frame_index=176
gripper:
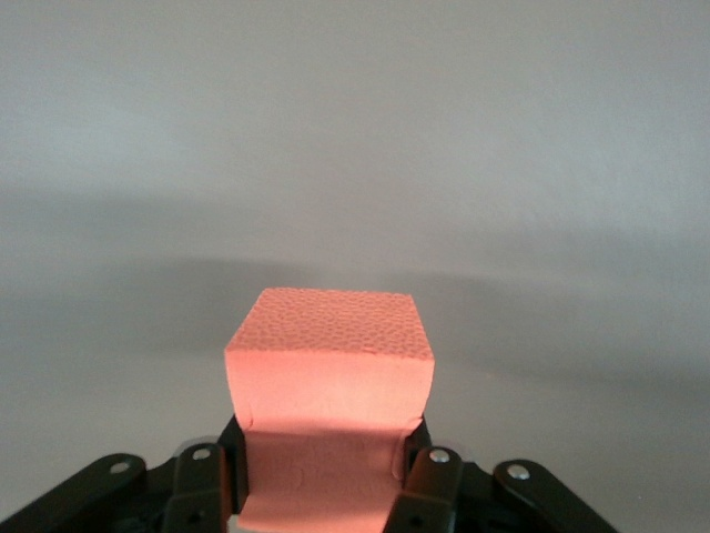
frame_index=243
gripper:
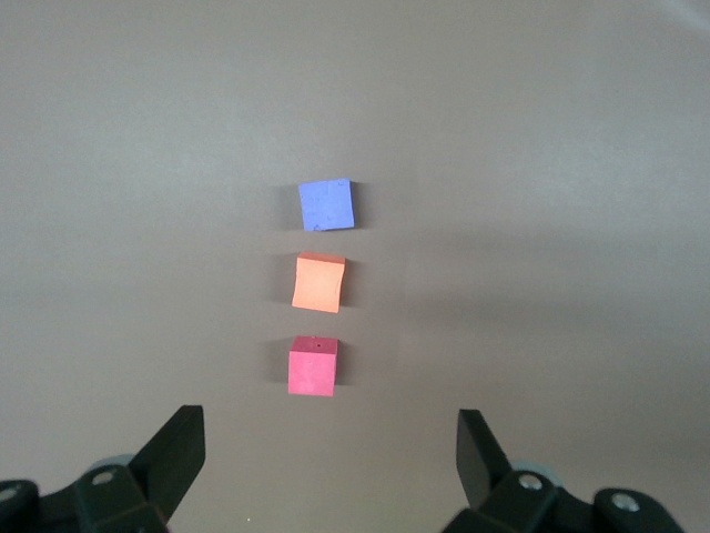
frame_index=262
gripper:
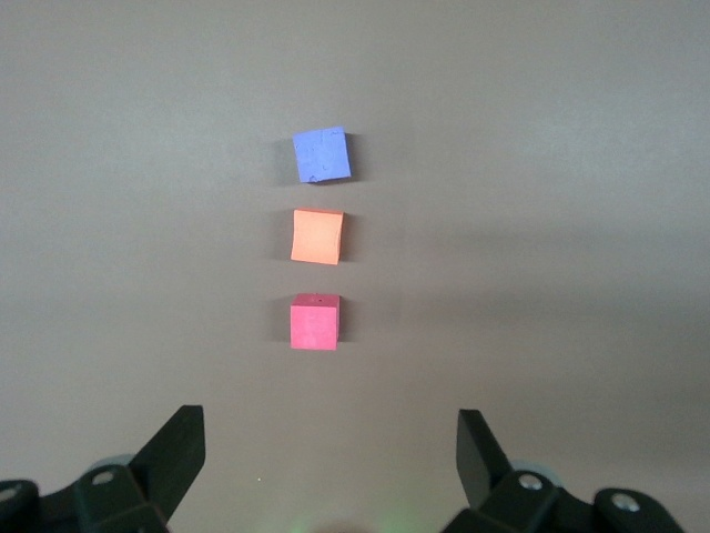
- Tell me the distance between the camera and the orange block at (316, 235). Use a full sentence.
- From the viewpoint of this photo, the orange block at (316, 235) is 53.8 centimeters away.
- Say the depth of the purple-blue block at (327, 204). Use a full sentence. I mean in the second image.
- The photo places the purple-blue block at (327, 204) at a depth of 52.2 centimeters.
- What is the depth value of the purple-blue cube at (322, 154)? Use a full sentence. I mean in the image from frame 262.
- From the look of it, the purple-blue cube at (322, 154) is 51.5 centimeters from the camera.
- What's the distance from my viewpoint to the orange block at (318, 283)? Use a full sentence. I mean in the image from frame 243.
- The orange block at (318, 283) sits 54.3 centimeters from the camera.
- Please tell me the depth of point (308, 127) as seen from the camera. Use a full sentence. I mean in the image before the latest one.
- Along the camera's viewing axis, point (308, 127) is 56.1 centimeters out.
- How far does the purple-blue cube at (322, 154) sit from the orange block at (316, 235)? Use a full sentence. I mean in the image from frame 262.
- The orange block at (316, 235) and the purple-blue cube at (322, 154) sit about 9.8 centimeters from each other.
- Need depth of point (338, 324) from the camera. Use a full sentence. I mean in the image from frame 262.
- The z-distance from the camera to point (338, 324) is 61.9 centimeters.
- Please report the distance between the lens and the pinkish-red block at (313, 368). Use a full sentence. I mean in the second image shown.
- From the look of it, the pinkish-red block at (313, 368) is 55.9 centimeters from the camera.
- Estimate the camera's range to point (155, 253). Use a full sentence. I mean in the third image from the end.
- The camera depth at point (155, 253) is 31.7 centimeters.
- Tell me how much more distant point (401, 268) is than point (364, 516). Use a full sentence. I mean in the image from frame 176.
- The distance from the camera to point (401, 268) exceeds that to point (364, 516) by 18.2 centimeters.
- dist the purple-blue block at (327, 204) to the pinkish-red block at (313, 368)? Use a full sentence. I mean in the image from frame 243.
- Measured point to point, the purple-blue block at (327, 204) and the pinkish-red block at (313, 368) are 21.0 centimeters apart.
